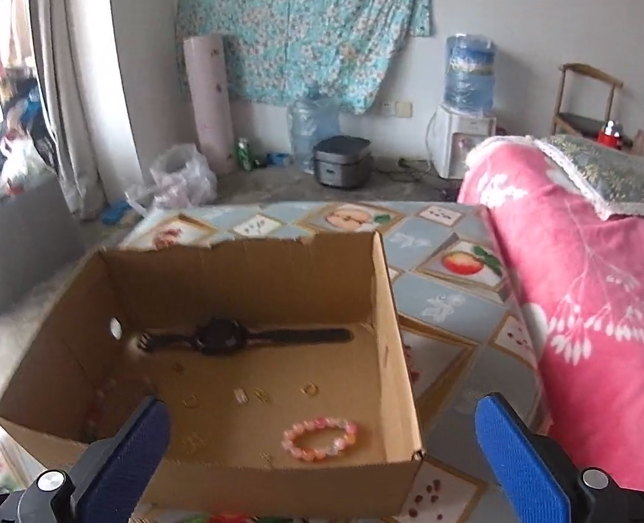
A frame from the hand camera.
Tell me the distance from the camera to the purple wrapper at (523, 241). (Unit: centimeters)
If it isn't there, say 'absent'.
absent
